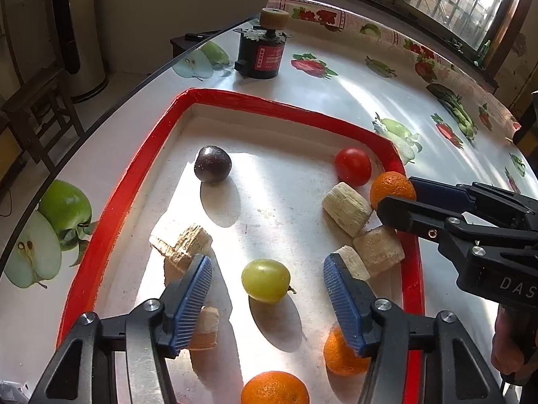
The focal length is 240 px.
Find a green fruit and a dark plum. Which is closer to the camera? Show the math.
Green fruit: pixel (264, 278), depth ~ 12.2 cm
Dark plum: pixel (213, 164), depth ~ 15.9 cm
Comparison: 12.2 < 15.9
Closer to the camera: green fruit
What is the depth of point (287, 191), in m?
0.182
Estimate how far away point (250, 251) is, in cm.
15.1
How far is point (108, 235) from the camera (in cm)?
11.7
